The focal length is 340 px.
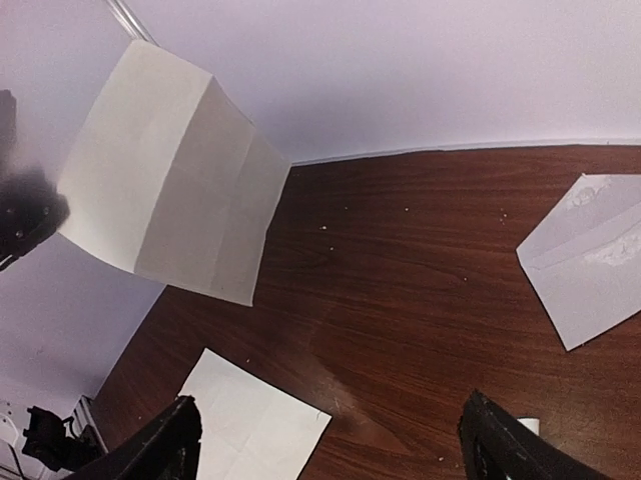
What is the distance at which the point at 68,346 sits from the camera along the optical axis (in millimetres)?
563

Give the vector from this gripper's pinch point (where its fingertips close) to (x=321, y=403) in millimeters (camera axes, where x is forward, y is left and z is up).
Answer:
(246, 6, -124)

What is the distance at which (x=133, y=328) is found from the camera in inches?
26.52

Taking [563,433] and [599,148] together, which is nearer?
[563,433]

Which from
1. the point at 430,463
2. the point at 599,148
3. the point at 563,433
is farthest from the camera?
the point at 599,148

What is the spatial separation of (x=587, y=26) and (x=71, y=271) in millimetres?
969

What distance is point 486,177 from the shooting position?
0.433 meters

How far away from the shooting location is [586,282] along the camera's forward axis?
0.264 m

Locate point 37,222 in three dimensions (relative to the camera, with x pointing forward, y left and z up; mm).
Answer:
(206, 233, 12)

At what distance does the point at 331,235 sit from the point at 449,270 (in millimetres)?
206

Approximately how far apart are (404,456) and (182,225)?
283 mm

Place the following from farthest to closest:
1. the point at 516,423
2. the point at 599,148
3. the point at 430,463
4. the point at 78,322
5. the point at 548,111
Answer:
the point at 78,322 → the point at 548,111 → the point at 599,148 → the point at 430,463 → the point at 516,423

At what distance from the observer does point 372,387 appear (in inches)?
12.70

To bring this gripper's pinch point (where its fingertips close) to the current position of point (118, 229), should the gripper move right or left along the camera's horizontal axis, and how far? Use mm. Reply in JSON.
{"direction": "left", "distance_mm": 161}

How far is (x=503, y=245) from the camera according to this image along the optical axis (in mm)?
352

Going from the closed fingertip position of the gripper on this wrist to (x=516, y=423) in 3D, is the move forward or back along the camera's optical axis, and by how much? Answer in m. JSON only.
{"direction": "back", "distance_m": 0.024}

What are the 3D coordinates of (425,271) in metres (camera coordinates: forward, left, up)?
(0.386, -0.117, -0.039)

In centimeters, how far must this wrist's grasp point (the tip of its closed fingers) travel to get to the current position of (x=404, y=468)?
22.8

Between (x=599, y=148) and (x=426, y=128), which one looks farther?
(x=426, y=128)

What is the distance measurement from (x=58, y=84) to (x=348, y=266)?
0.708m

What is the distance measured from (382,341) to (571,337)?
198 mm

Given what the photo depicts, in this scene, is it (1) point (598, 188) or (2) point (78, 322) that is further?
(2) point (78, 322)

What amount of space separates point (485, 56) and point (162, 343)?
0.707m

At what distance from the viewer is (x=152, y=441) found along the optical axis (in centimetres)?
6.4

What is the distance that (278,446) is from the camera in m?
0.321

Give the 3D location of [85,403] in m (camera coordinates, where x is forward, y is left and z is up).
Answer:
(0.562, 0.533, -0.369)

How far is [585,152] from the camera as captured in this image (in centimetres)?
36.2
